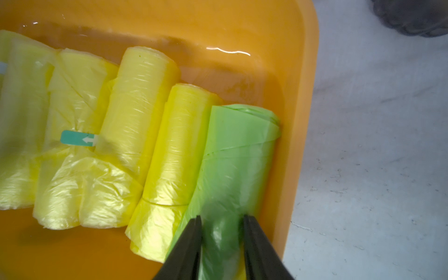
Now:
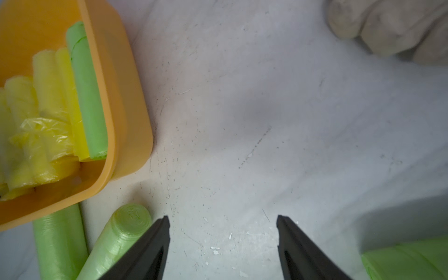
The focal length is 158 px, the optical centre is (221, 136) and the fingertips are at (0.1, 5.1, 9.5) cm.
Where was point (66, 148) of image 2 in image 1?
[119, 218]
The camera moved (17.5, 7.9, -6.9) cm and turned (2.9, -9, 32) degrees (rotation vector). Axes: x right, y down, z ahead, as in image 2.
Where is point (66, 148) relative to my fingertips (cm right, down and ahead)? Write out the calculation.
In image 1: (119, 218)
Lens distortion: small
Corrected for the turn = (119, 218) rotated by (-2.9, 9, -32) degrees = (205, 257)
Disparity in x = 205 − 66 = 139 px
Pixels from centre = 205 − 221 = -16 px
Depth = (focal length × move right − pixels from centre × move ahead) ÷ disparity = (158 × 17.5 − (-16) × (-6.9)) ÷ 139 = (2765 − 110.4) ÷ 139 = 2654.6 ÷ 139 = 19.1 cm
Right of the camera ≈ -18.8 cm
Down from the camera ≈ 1.3 cm
From the fingertips = (right, down, depth) − fingertips = (-18.8, 1.3, 19.1) − (0.1, 5.1, 9.5) = (-18.9, -3.8, 9.6) cm
Is that point where the fingertips would close? no
